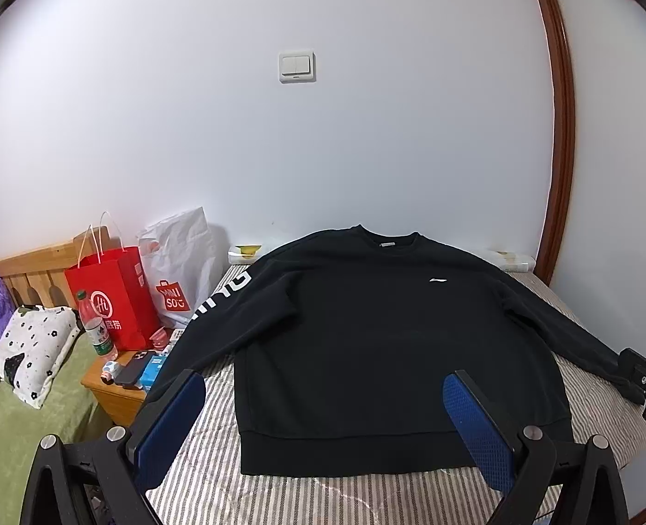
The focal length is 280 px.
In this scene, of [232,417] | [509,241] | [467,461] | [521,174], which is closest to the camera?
[467,461]

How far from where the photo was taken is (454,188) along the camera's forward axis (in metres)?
0.696

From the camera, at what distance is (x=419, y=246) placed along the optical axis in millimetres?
712

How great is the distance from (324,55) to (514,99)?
54.5cm

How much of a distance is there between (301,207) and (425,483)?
64.9 cm

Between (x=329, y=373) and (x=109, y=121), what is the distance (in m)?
0.904

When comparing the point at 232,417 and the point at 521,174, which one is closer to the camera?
the point at 232,417

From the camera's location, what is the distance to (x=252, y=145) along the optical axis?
0.657 metres

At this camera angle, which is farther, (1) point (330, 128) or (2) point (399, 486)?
(1) point (330, 128)

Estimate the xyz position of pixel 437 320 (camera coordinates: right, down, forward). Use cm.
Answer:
(21.0, 10.4, 48.2)

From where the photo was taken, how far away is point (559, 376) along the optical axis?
314mm

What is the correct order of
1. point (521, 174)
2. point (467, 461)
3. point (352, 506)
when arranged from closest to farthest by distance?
point (352, 506) < point (467, 461) < point (521, 174)

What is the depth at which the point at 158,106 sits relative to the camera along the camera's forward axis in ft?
1.947

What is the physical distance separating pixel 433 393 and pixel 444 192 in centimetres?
55.2

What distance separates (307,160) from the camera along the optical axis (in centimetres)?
67.4

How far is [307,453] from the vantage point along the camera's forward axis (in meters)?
0.260

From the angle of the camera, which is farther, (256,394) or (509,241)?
(509,241)

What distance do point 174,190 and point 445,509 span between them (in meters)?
0.868

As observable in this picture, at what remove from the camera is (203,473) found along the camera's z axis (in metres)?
0.231

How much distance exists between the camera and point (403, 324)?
1.564 feet

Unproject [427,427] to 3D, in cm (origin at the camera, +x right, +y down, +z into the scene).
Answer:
(12.7, 19.6, 28.2)

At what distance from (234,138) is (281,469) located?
2.283ft

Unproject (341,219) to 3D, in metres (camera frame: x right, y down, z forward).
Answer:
(0.049, -0.113, 0.734)
